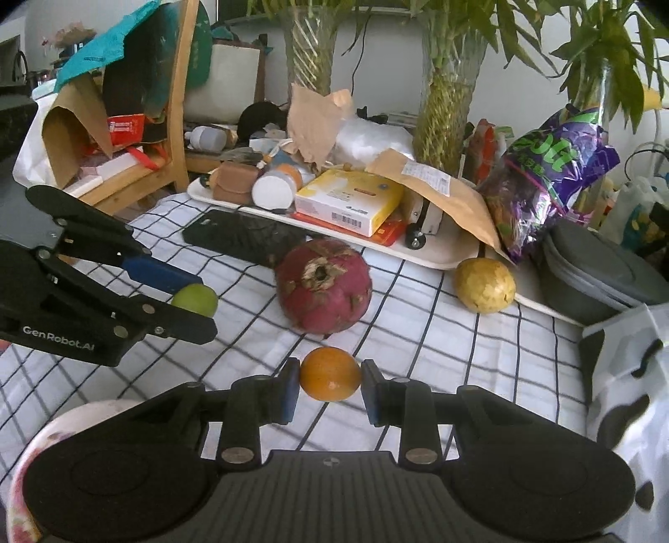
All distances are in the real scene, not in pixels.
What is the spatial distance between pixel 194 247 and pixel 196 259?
0.03 m

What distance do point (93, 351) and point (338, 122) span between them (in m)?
0.44

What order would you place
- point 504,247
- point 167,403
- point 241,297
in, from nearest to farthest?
point 167,403 < point 241,297 < point 504,247

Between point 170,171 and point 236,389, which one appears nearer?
point 236,389

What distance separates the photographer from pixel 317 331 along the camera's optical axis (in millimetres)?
241

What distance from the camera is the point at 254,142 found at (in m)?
0.54

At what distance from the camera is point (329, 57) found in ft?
1.35

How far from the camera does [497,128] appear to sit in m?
0.59

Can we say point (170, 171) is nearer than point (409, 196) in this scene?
No

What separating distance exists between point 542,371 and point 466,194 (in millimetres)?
222

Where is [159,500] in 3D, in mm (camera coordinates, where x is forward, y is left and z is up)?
(38, 29, -35)

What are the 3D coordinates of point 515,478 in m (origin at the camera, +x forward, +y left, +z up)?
(0.042, -0.034, -0.034)

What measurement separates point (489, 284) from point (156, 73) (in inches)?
38.05

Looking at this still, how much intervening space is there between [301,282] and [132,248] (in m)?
0.12

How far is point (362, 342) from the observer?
259 mm

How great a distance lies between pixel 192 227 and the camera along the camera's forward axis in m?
0.36

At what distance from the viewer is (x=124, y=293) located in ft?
0.94

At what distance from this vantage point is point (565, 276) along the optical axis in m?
0.24

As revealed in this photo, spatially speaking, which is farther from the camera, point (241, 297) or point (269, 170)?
point (269, 170)

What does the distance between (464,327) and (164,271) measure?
254 millimetres

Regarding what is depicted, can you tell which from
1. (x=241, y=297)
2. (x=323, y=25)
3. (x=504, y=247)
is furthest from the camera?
(x=323, y=25)

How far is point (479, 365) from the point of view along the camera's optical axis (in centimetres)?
24.2

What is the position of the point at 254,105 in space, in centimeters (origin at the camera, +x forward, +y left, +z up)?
(77.4, 22.4, 54.0)
